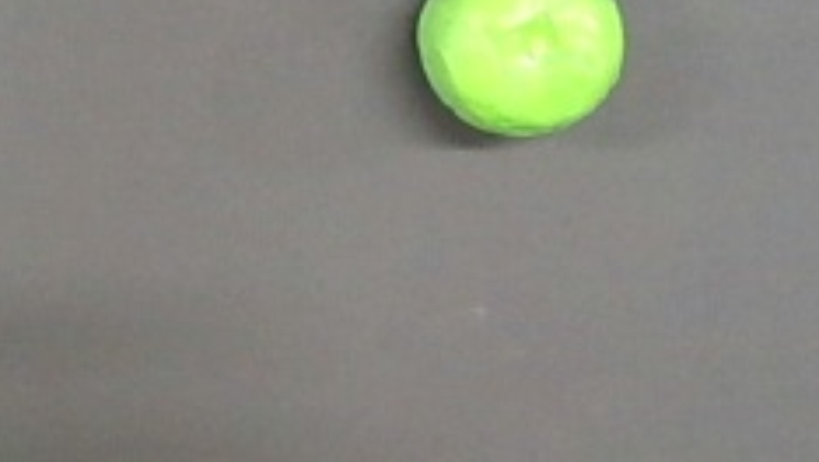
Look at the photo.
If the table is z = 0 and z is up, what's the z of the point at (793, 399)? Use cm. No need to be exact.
About 0 cm
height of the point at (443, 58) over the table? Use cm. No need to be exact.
About 5 cm
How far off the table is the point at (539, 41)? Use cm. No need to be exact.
About 6 cm
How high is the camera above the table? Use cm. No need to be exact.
About 55 cm
